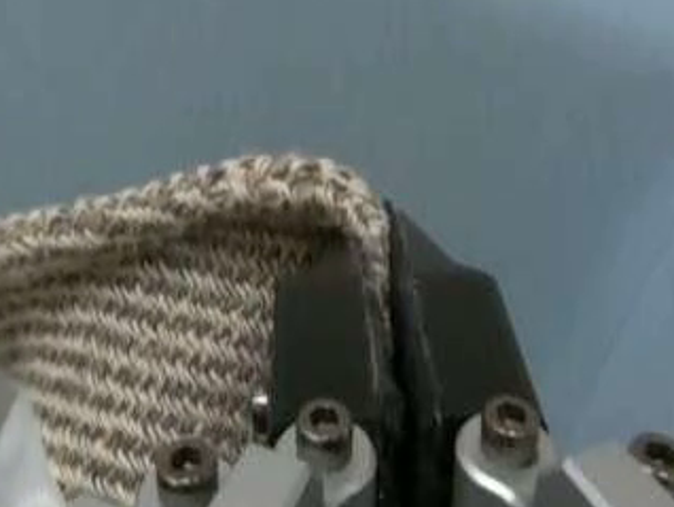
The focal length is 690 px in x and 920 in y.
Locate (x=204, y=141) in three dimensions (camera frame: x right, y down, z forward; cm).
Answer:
(-10.4, -6.6, 53.7)

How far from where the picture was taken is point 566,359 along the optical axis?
549 mm

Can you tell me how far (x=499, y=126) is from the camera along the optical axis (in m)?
0.504

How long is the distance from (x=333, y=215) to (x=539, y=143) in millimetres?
395

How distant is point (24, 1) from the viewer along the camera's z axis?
1.696 ft

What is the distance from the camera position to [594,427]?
1.740ft

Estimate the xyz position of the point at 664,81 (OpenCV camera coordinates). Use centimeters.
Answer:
(22.4, -8.9, 48.3)

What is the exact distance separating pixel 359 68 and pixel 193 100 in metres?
0.129

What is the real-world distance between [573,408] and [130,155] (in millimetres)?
385

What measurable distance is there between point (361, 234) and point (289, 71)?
39.0cm

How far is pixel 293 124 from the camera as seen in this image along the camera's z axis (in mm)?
523

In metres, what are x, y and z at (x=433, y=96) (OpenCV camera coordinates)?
(0.069, -0.085, 0.503)

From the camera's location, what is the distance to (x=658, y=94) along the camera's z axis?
0.485 m

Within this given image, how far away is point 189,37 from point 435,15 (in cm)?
18.1

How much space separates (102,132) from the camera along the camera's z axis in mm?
547

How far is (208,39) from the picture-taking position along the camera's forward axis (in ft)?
1.676

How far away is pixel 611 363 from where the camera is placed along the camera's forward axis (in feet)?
1.738
